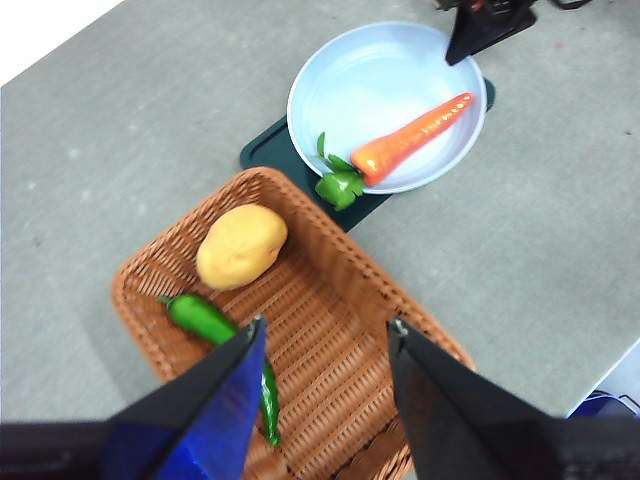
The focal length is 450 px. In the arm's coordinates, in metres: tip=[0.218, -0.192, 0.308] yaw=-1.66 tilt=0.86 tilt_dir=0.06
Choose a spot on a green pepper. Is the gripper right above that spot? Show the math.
Green pepper: pixel (214, 330)
Spot straight below the gripper: (392, 437)
Error right in the image ≈ -0.149 m
Error up in the image ≈ 0.089 m
Image right, in the arm's axes = (cos(yaw), sin(yaw)) = (cos(-1.66), sin(-1.66)) = (-0.089, -0.996)
Image up, in the arm's axes = (-sin(yaw), cos(yaw)) = (0.996, -0.089)
Move = error right × image right + error up × image up = -0.149 × (-0.089, -0.996) + 0.089 × (0.996, -0.089) = (0.102, 0.140) m
Goal = tip + move = (0.218, -0.192) + (0.102, 0.140) = (0.320, -0.052) m
Distance to move = √(0.102² + 0.140²) = 0.173 m
Lined up (within 0.02 m)? 0.173 ≥ 0.02, so no
